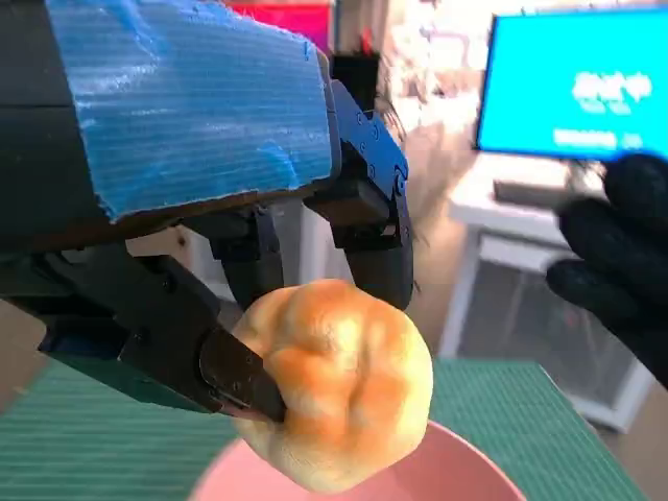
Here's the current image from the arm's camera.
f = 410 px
<question>Can you tell if the surface at (x=504, y=119) is more than 90cm away from the camera?</question>
<answer>yes</answer>
<question>For the surface at (x=537, y=301) and the surface at (x=235, y=456), which is farther from the camera?</question>
<answer>the surface at (x=537, y=301)</answer>
<question>distance the surface at (x=75, y=447) and the surface at (x=529, y=43)
[cm]</question>
<answer>approximately 126.5cm</answer>
<question>Depth reading at the surface at (x=471, y=391) (cm)?</question>
<answer>approximately 47.1cm</answer>
<question>Which is closer: the surface at (x=529, y=43), the surface at (x=75, y=447)?</question>
<answer>the surface at (x=75, y=447)</answer>
<question>i need the depth for the surface at (x=529, y=73)
[cm]</question>
<answer>approximately 109.0cm</answer>
<question>what's the real distance the surface at (x=235, y=456) to the surface at (x=537, y=301)
[cm]</question>
<answer>approximately 123.9cm</answer>
